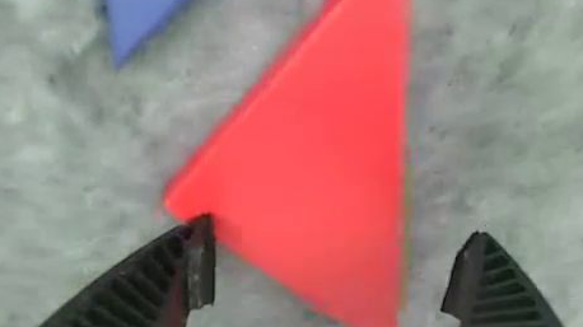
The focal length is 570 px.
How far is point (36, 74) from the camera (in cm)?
10.6
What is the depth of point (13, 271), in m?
0.126
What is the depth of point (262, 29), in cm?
10.8
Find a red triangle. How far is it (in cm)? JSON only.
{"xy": [297, 177], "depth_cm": 11.6}
